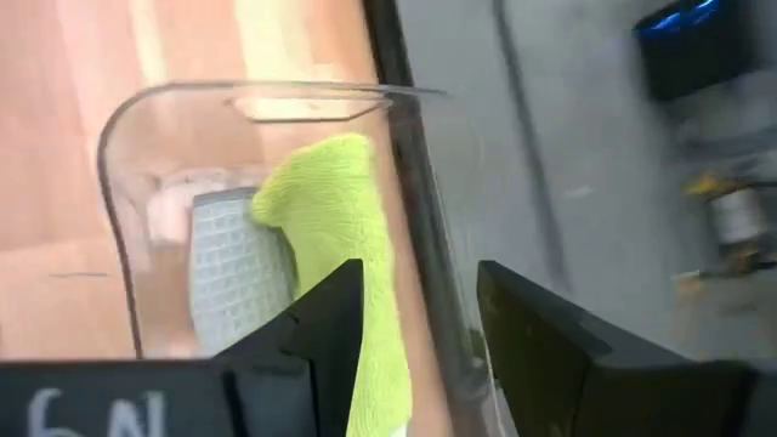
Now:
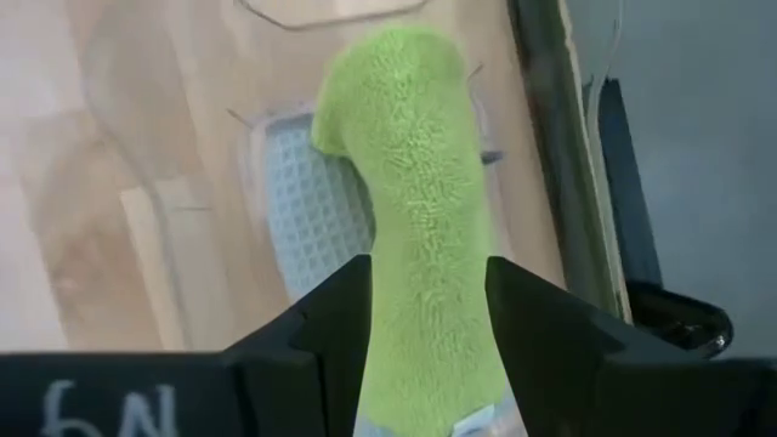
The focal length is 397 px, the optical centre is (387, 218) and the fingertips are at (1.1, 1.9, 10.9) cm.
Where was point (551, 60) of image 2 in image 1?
[420, 173]
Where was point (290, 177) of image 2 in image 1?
[223, 244]
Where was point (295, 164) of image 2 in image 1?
[229, 232]
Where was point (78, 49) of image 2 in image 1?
out of view
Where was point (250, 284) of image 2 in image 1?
[162, 351]
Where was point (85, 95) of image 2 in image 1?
out of view
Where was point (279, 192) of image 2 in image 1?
[210, 256]
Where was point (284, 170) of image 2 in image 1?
[217, 237]
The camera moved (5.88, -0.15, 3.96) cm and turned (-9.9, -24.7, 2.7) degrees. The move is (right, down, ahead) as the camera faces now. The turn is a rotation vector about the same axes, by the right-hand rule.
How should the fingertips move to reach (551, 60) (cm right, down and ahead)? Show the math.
In image 1: (420, 173)
Lens distortion: small
With the camera's turn undone = (420, 173) rotated by (9.9, 24.7, -2.7) degrees = (612, 82)
Parallax in x = 612 − 551 = 61 px
Pixels from centre = 612 − 387 = 225 px
Depth = (focal length × move right − pixels from centre × move ahead) / parallax = (397 × 5.88 − 225 × 3.96) / 61 = (2334.36 − 891) / 61 = 1443.36 / 61 = 23.7 cm
Right of the camera ≈ 9.9 cm
Down from the camera ≈ -9.5 cm
From the fingertips = (right, down, depth) − fingertips = (9.9, -9.5, 23.7) − (1.1, 1.9, 10.9) = (8.8, -11.4, 12.8) cm
Between the fingers? no
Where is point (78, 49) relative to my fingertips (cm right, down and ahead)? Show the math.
In image 1: out of view, so can't triangulate
Depth by eye ≈ 21.3 cm
Right of the camera ≈ -16.8 cm
Down from the camera ≈ -9.2 cm
From the fingertips = (right, down, depth) − fingertips = (-16.8, -9.2, 21.3) − (1.1, 1.9, 10.9) = (-17.9, -11.1, 10.4) cm
Between the fingers? no
